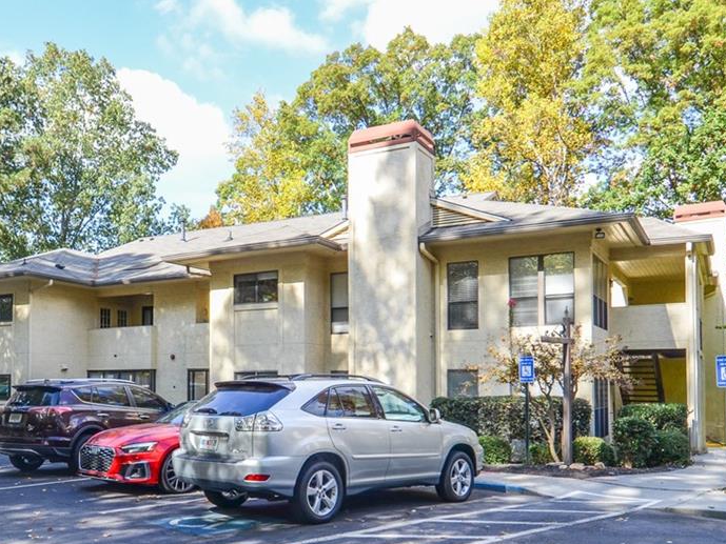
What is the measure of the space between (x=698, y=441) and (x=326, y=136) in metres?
23.5

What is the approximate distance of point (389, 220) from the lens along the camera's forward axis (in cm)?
1917

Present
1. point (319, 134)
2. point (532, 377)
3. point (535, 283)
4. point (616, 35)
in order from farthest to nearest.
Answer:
point (319, 134) → point (616, 35) → point (535, 283) → point (532, 377)

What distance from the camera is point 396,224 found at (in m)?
19.0

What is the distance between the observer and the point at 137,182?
138 ft

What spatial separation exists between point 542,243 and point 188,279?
1076cm

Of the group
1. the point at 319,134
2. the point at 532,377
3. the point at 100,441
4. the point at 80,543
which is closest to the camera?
the point at 80,543

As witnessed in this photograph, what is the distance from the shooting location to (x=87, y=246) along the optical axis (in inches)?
1700

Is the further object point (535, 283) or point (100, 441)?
point (535, 283)

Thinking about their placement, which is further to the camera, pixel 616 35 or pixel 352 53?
pixel 352 53

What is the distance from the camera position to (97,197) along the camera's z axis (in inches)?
1657

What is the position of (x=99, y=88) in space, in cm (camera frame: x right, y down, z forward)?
(-1474, -1026, 4337)

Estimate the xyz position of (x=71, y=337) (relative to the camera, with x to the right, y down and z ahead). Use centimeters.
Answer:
(-956, 214, 2554)

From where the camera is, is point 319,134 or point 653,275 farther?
point 319,134

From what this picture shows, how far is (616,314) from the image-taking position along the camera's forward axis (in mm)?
20431

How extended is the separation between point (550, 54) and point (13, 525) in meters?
26.4

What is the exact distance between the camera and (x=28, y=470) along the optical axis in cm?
1435

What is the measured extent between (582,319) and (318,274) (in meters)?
7.09

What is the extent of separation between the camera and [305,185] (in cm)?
3582

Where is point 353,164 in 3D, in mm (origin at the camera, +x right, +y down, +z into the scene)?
(-244, -2723, 19884)

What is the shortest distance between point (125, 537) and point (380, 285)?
37.2ft

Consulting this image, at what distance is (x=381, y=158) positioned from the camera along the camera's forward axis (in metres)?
19.4

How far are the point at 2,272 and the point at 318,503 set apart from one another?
1784 centimetres
